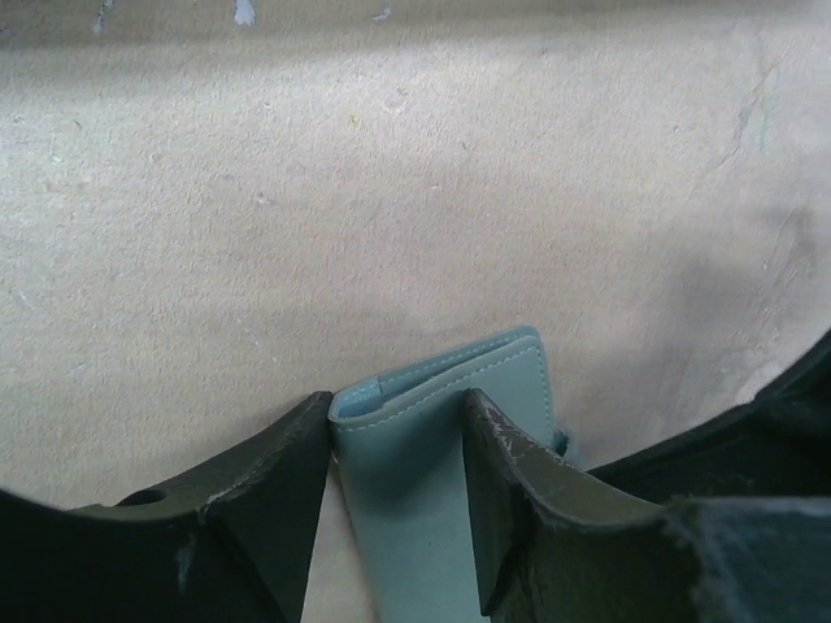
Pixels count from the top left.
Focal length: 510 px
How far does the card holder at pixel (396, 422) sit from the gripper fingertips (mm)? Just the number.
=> 12
